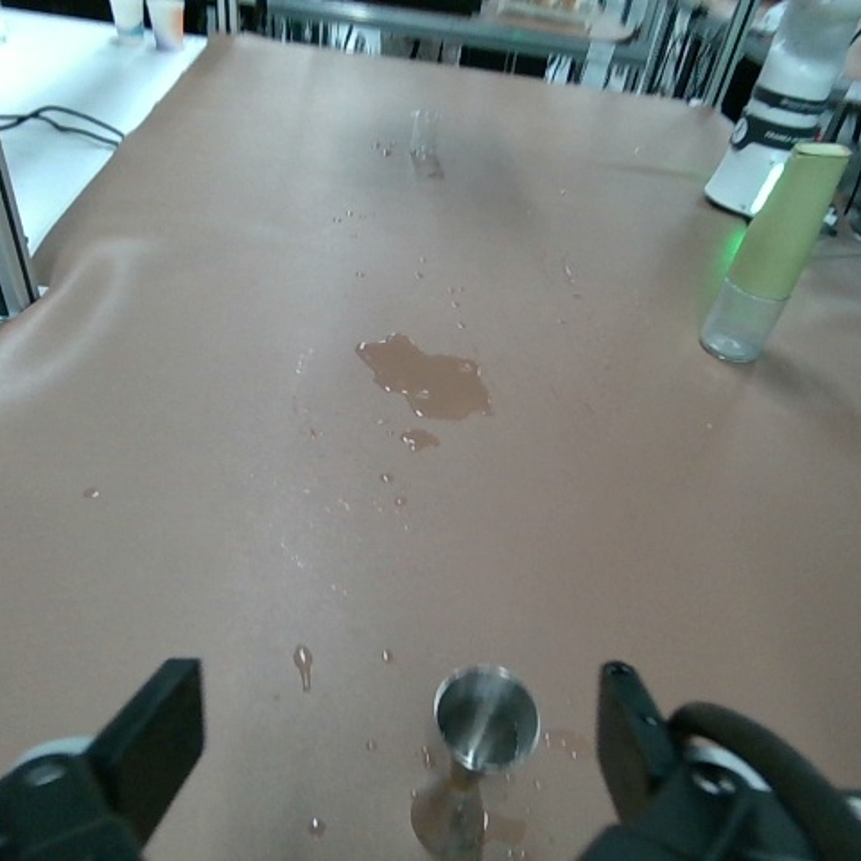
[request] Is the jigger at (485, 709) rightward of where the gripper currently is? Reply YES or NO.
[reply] YES.
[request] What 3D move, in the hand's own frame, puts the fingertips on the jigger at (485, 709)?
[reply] 2.9 cm to the right, 7.6 cm down, 15.0 cm forward.
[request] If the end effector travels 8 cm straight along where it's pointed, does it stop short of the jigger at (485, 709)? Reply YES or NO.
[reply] YES.
